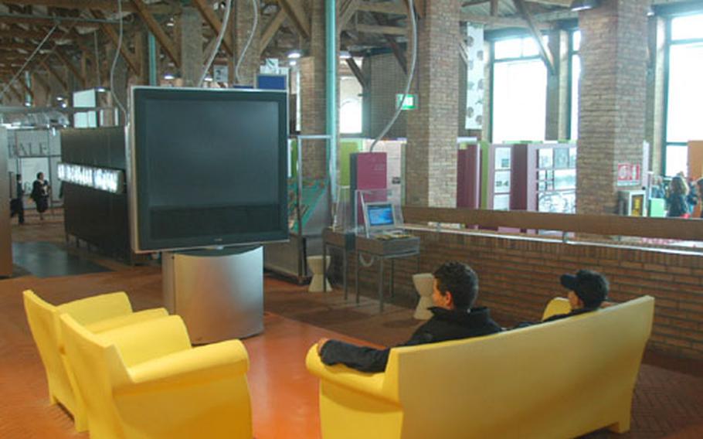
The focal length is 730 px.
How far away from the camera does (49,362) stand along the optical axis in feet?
16.1

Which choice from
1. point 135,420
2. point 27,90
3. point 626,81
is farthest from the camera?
point 27,90

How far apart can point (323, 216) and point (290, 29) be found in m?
14.9

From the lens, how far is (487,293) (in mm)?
7457

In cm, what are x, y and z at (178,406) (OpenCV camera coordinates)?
(-91, 99, 386)

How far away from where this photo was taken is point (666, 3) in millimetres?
17391

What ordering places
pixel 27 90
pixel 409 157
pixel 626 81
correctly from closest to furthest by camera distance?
1. pixel 626 81
2. pixel 409 157
3. pixel 27 90

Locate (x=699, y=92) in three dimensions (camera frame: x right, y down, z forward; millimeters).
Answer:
(8212, -2998, 17312)

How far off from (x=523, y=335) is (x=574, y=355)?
0.46 meters

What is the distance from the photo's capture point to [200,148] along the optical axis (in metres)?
6.16

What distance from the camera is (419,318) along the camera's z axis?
729 centimetres

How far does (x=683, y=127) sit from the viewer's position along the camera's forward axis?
17.6m

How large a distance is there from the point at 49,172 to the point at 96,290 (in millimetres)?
12521

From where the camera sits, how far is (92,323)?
5.08 metres

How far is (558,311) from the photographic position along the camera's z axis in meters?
4.79

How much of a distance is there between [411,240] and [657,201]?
5626mm

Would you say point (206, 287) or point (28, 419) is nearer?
point (28, 419)

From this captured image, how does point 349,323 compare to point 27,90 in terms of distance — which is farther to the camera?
point 27,90

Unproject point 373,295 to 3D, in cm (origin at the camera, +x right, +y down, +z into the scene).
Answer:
(26, 88, 852)

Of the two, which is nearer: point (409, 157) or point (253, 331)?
point (253, 331)

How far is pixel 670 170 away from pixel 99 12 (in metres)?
15.2

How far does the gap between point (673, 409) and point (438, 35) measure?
28.2ft

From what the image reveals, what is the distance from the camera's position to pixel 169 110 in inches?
236
